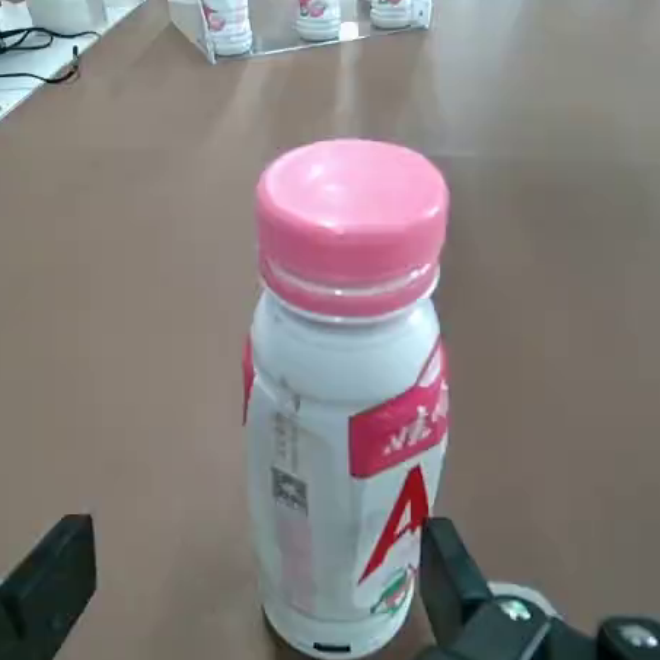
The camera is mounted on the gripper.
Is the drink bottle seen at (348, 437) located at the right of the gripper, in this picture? Yep
